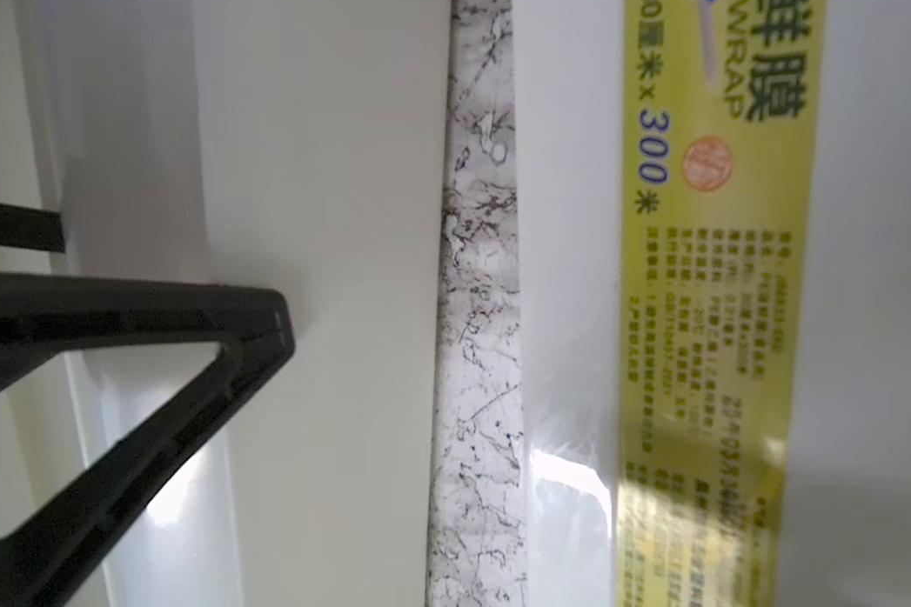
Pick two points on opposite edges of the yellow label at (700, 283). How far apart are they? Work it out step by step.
Actual span ≈ 3.0 cm
Opposite edges: (623, 282), (801, 286)
Span in pixels = √((801 - 623)² + (286 - 282)²) = 178 px
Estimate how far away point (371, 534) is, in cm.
17.0
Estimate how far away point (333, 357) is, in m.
0.145
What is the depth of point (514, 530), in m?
0.180
